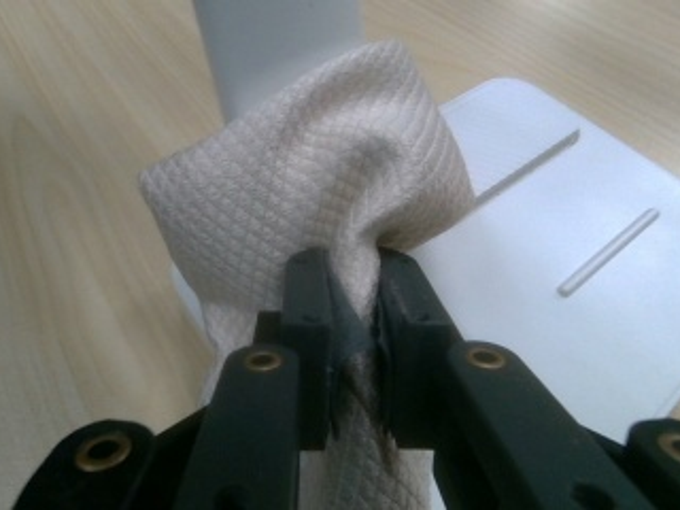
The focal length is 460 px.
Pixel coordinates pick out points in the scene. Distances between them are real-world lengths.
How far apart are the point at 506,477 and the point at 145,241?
0.473 ft

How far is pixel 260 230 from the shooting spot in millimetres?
94

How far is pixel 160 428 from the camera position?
12.4 cm

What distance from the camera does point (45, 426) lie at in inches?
4.81

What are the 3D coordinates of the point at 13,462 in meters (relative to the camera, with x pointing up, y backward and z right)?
(-0.056, -0.116, -0.088)

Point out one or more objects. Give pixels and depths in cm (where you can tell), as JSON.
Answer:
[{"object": "cream waffle-weave cloth", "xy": [324, 200], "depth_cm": 9.2}, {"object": "stem", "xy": [275, 37]}]

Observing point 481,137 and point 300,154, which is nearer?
point 300,154

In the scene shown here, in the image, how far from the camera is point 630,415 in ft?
0.405

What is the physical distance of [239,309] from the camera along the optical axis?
100 millimetres

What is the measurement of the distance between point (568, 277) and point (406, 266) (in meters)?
0.079

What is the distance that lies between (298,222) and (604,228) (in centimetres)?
11.6

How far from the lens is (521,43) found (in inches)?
10.10

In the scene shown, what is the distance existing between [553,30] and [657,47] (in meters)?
0.055

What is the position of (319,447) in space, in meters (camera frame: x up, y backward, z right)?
(-0.031, -0.073, -0.003)

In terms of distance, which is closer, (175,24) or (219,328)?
(219,328)

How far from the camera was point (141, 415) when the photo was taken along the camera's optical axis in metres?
0.126

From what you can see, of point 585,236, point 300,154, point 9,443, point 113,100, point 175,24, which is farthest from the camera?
point 175,24

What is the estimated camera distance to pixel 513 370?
6.8cm
